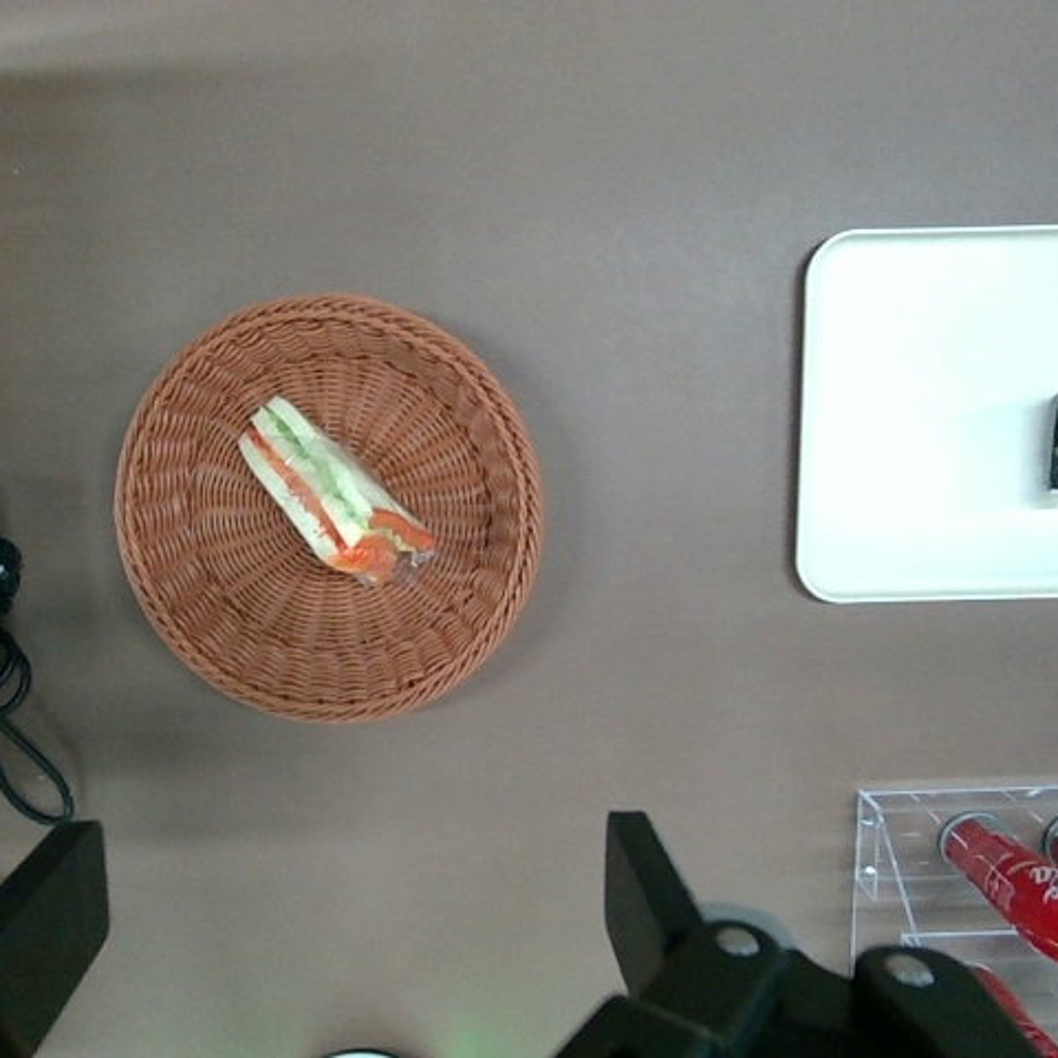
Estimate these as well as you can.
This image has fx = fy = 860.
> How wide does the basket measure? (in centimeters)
29.3 centimetres.
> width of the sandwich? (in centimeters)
5.5 centimetres.
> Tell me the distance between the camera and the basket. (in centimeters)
61.7 centimetres.
